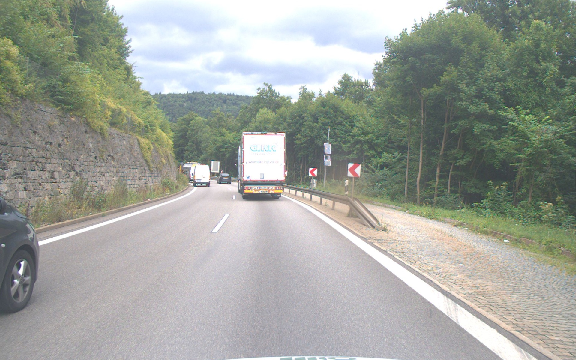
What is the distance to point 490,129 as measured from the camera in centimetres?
2934

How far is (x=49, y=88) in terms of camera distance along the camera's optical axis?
1898 centimetres

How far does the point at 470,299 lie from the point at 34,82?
16.6m

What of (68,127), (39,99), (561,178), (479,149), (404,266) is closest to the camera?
(404,266)

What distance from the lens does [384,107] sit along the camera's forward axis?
2801 inches

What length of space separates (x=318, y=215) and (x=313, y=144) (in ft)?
196

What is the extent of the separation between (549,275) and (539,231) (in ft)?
24.0

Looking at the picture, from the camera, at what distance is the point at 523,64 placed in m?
29.8

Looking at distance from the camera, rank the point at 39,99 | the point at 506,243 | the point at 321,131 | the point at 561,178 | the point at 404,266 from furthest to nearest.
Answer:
the point at 321,131 → the point at 561,178 → the point at 39,99 → the point at 506,243 → the point at 404,266

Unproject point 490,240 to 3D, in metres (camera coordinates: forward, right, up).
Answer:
(15.66, 6.40, -1.96)

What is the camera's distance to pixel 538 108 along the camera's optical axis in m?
28.9

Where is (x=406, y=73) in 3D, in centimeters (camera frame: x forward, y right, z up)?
(3405, 801, 695)

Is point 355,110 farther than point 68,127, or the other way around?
point 355,110

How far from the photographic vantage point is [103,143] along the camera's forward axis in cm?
2341

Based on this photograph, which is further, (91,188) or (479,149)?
(479,149)

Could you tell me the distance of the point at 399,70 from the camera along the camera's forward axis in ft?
117

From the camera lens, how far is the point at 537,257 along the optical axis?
11.9 metres

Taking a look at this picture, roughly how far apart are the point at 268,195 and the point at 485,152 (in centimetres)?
1718

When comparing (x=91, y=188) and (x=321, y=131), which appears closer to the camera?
(x=91, y=188)

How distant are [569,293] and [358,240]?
5141 millimetres

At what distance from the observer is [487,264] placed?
974 centimetres

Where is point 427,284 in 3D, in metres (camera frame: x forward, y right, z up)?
(7.03, 1.96, -1.49)

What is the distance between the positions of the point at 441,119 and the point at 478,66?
6.13 meters
